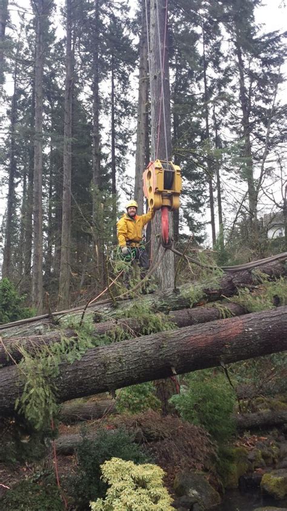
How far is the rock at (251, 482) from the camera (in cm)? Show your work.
Edges: (238, 481), (261, 481)
Real size ≈ 30.5 cm
Size in the image = 261 − 238 = 23 px
Focal length ≈ 390 px
Distance from the camera = focal length × real size ÷ size in the image = 390 × 30.5 ÷ 23 = 517.2 cm
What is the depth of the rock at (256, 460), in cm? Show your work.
Edges: (252, 449), (259, 468)
Real size ≈ 28.9 cm
Size in the image = √((259 − 252)² + (468 − 449)²) = 20 px
Distance from the camera = focal length × real size ÷ size in the image = 390 × 28.9 ÷ 20 = 563.5 cm
